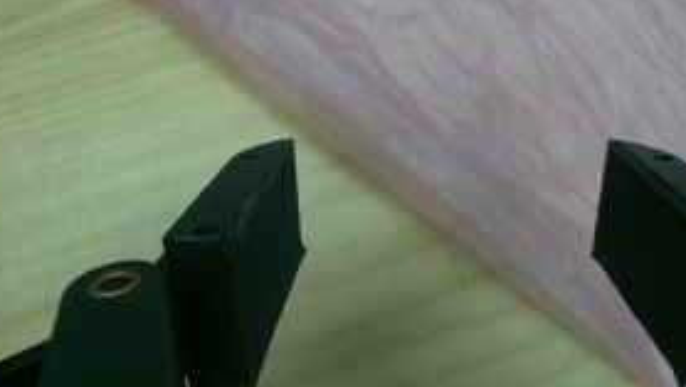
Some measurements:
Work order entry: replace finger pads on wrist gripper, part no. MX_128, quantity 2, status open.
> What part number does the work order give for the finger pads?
The part number given is MX_128.
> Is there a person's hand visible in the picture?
No, there is no hand in view.
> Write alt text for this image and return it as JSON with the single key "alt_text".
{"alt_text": "Open black gripper fingers over a light wood-grained surface partly covered by a wrinkled pink sheet"}
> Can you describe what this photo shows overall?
Two black gripper fingers reach in from the lower left and the right, held open above a pale, wood-grained surface. A thin, wrinkled sheet of pinkish material covers the upper right part of the surface. Nothing is held between the fingers.
> Work out how far the spot at (x=25, y=99) is from the camera's viewpoint.
15.3 cm.
